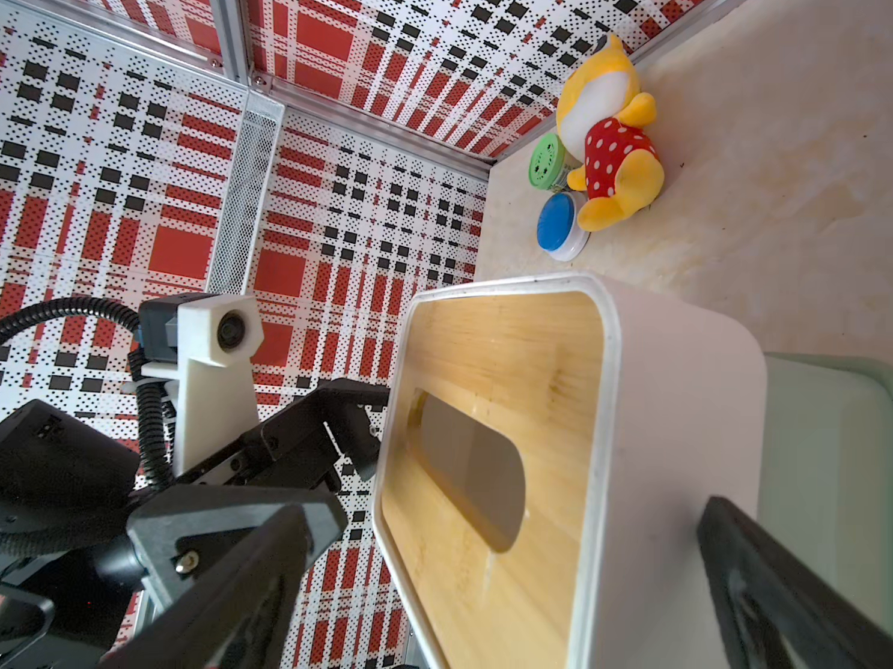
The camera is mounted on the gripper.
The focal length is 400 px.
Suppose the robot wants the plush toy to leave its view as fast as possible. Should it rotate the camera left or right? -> left
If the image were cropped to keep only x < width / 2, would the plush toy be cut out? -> yes
